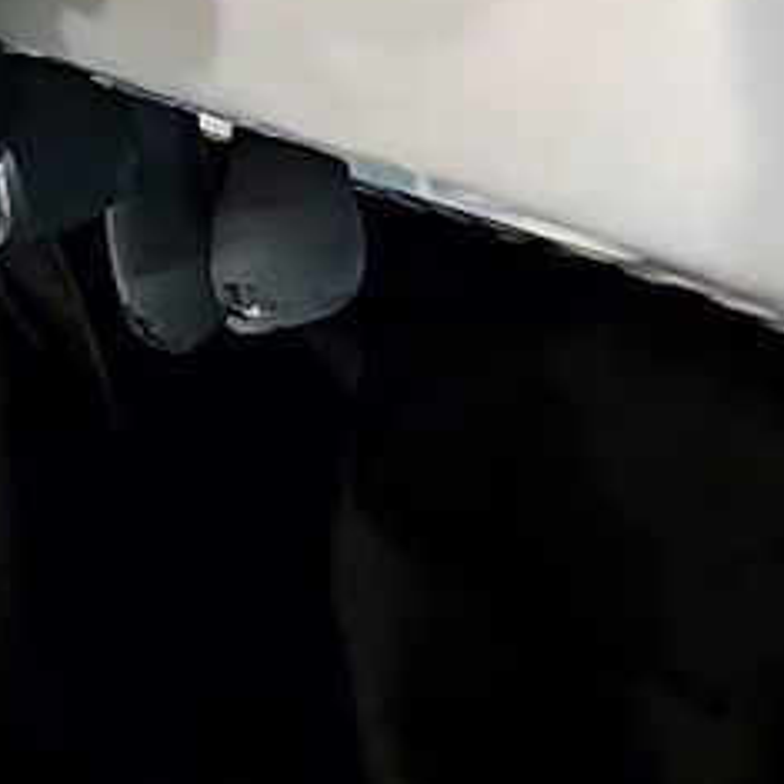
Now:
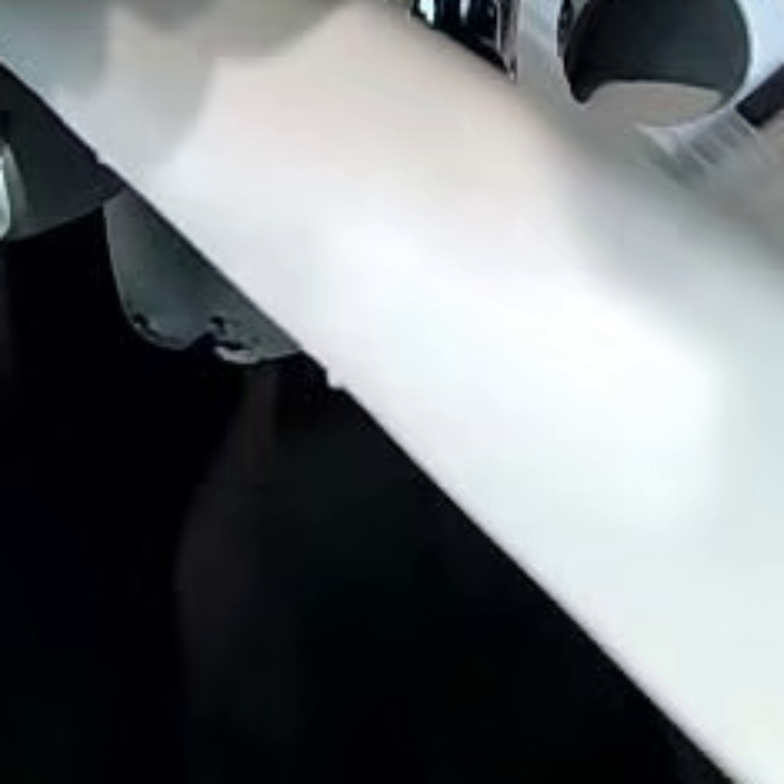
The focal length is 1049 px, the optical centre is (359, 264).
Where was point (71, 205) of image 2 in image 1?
on the gripper
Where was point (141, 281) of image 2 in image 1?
on the gripper
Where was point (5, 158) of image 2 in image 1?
on the gripper
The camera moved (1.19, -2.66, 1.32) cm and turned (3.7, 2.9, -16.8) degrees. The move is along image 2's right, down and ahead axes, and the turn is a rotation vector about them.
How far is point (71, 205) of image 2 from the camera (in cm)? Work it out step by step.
Same point in image 1: it moves with the camera, so can't triangulate
Depth ≈ 10.9 cm
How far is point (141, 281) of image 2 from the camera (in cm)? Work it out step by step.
Same point in image 1: it moves with the camera, so can't triangulate
Depth ≈ 11.8 cm
